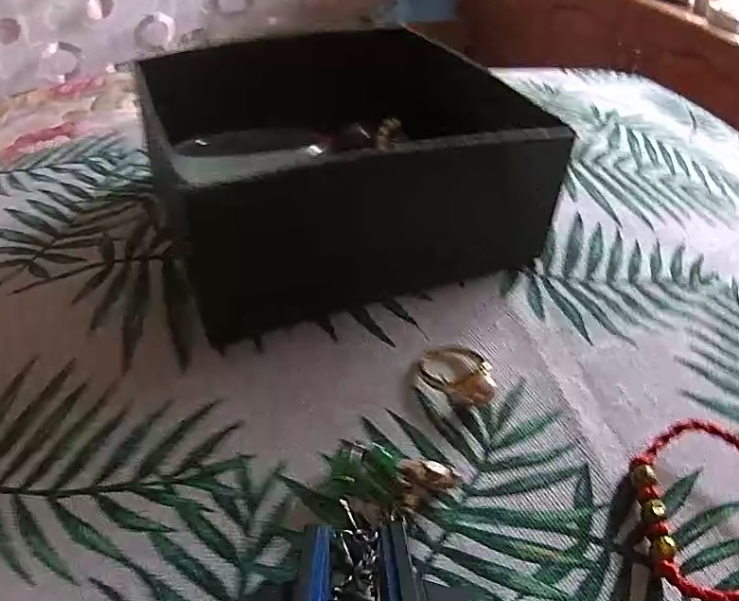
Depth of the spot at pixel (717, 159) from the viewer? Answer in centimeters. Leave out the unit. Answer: 32.8
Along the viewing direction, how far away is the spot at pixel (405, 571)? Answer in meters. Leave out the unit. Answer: 0.094
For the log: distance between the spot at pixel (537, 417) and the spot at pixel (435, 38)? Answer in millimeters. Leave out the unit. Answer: 1856
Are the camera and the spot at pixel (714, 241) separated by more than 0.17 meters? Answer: Yes
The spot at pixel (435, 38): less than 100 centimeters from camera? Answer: No
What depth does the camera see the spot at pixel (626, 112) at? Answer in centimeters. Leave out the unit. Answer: 36.6
